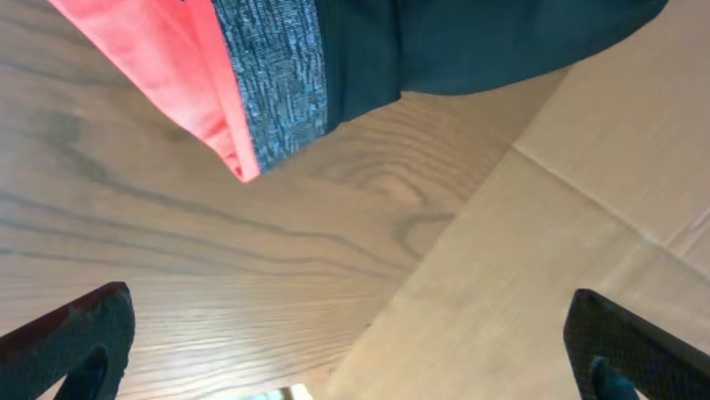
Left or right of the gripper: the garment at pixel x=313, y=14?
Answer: left
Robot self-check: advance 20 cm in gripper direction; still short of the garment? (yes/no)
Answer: No.
